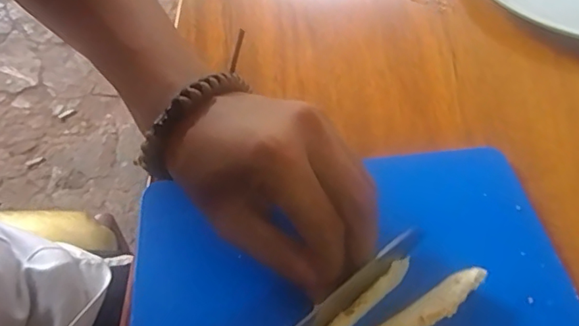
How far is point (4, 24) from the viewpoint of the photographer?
1.492m

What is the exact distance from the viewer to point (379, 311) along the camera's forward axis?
27.1 centimetres

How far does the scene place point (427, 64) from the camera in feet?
1.328

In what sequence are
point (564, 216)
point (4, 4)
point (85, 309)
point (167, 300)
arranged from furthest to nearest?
point (4, 4) → point (85, 309) → point (564, 216) → point (167, 300)

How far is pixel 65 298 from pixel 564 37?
0.452 meters

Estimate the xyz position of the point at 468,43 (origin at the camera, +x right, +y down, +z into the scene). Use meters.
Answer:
(0.157, -0.105, 0.424)

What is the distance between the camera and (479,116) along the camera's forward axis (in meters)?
0.369

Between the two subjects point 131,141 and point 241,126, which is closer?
point 241,126

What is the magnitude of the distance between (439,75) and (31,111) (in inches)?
47.06

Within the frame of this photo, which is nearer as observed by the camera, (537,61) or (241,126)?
(241,126)

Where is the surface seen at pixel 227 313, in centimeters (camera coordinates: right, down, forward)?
(-3.2, 7.9, 28.5)

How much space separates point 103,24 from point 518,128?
11.48 inches

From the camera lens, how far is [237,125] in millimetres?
248

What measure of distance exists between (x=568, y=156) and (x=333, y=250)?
8.48 inches

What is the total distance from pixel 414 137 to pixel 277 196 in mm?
158

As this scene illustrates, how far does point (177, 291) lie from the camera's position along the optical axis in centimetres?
29.3

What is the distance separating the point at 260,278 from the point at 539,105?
252 mm

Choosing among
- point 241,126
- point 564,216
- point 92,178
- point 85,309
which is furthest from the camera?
point 92,178

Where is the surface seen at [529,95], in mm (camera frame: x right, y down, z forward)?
(191, -53, 383)

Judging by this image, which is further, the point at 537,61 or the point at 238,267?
the point at 537,61

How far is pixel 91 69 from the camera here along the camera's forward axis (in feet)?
4.640

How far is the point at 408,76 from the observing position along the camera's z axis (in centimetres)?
39.5

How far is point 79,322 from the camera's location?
1.309ft
